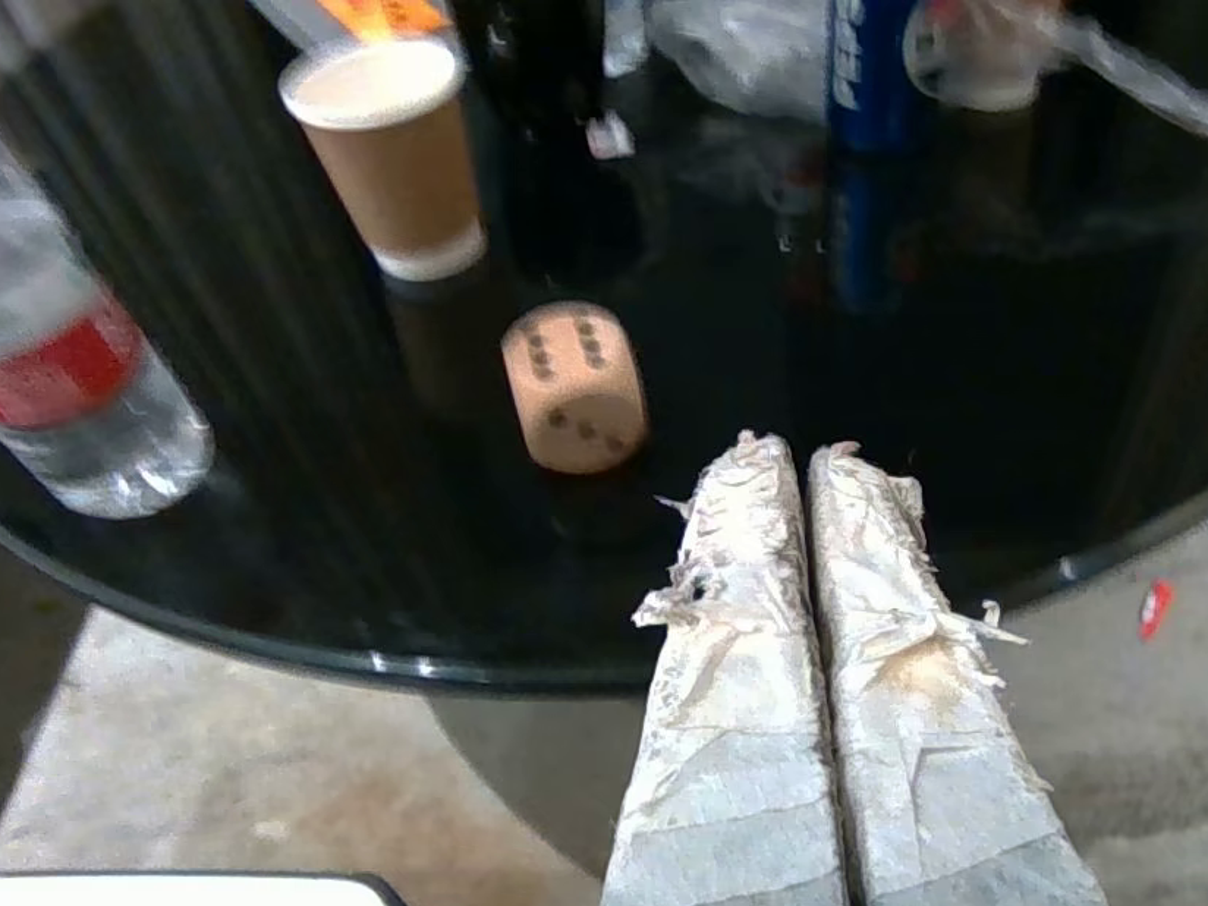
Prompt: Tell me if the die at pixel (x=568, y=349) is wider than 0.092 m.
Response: Nope.

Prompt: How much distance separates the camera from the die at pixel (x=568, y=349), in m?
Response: 0.384 m.

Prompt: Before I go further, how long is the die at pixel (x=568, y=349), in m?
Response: 0.073 m.

